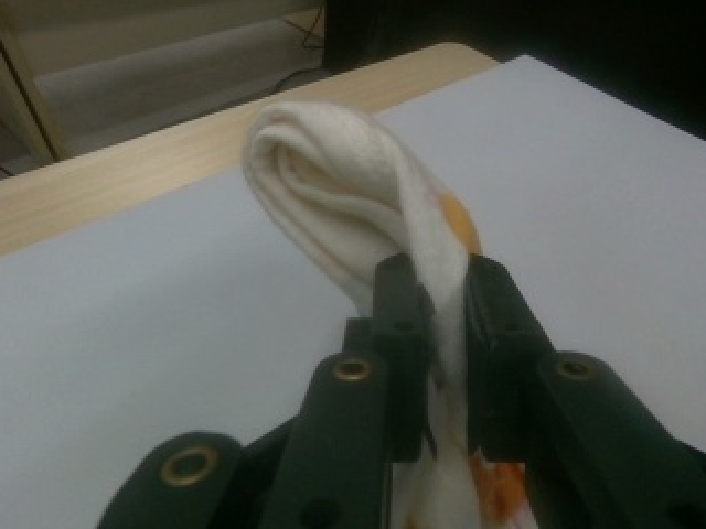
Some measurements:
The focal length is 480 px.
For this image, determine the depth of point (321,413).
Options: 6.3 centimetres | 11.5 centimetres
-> 6.3 centimetres
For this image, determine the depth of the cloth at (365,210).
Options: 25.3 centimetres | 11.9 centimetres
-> 11.9 centimetres
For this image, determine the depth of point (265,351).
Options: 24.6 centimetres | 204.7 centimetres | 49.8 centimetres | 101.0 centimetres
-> 24.6 centimetres
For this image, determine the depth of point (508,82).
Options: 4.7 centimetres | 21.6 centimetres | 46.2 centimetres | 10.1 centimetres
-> 46.2 centimetres
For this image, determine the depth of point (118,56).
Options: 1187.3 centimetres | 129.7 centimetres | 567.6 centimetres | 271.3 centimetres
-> 129.7 centimetres
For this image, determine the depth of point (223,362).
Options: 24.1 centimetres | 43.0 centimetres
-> 24.1 centimetres
